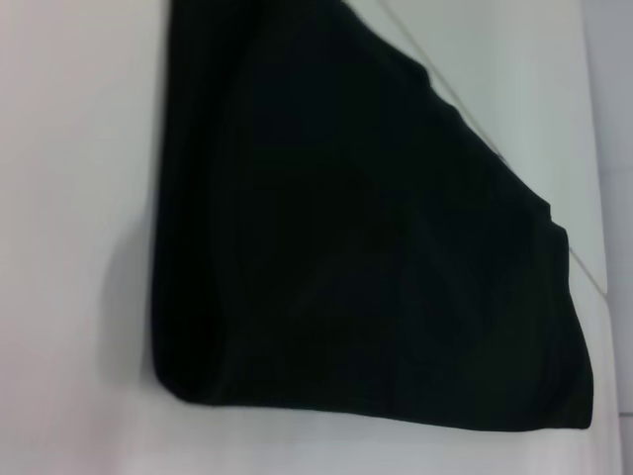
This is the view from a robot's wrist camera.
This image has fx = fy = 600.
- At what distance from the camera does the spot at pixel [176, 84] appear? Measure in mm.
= 220
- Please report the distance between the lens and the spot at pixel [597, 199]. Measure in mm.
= 920
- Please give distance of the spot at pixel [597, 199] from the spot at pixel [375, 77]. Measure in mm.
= 717
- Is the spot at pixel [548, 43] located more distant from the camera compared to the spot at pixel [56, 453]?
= yes
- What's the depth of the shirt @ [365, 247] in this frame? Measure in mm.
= 298
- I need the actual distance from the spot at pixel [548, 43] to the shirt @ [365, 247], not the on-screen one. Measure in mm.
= 628
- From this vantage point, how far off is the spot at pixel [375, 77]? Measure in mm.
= 326
